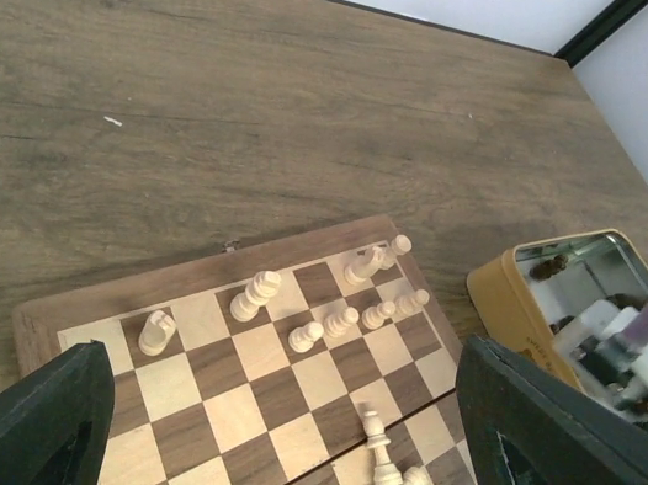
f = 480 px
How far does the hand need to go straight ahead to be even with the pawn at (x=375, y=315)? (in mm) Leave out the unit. 199
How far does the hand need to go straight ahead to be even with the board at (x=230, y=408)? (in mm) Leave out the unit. 130
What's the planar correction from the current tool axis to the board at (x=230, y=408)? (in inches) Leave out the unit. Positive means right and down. (-1.2, 6.3)
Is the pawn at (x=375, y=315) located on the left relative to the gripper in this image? nope
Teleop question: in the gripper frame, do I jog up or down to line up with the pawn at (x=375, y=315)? down
